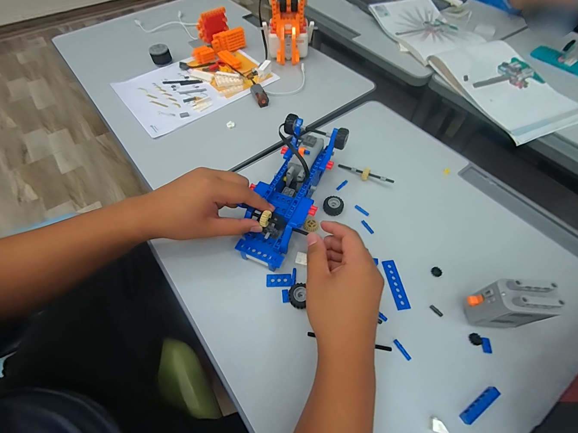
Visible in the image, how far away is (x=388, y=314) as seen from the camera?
1.065 feet

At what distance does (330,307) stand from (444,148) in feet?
1.23

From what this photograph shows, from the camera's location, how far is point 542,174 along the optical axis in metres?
0.75

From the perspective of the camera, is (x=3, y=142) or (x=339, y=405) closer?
(x=339, y=405)

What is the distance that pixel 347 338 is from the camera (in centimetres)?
24.2

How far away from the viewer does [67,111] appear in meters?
1.57

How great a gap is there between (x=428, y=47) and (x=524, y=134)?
0.31m

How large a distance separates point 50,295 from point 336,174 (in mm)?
408

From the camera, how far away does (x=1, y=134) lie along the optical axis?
4.821 ft

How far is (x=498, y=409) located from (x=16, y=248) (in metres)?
0.53

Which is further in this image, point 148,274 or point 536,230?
point 148,274

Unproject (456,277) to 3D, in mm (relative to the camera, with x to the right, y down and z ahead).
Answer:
(217, 79, 350)

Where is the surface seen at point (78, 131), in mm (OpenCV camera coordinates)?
(-1102, -447, 1410)

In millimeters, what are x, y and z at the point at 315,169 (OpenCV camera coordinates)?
(38, -67, 385)

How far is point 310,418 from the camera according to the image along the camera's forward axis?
0.732 feet

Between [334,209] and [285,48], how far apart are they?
1.389 feet

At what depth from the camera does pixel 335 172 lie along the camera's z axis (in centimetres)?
44.7

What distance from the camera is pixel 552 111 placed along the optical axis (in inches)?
20.55

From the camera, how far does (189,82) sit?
1.915 feet

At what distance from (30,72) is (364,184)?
104.72 inches

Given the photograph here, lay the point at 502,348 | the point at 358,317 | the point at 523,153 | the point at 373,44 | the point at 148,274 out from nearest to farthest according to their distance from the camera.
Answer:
the point at 358,317 < the point at 502,348 < the point at 148,274 < the point at 373,44 < the point at 523,153

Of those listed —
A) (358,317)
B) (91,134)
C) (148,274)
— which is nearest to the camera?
(358,317)

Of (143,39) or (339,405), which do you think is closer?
(339,405)
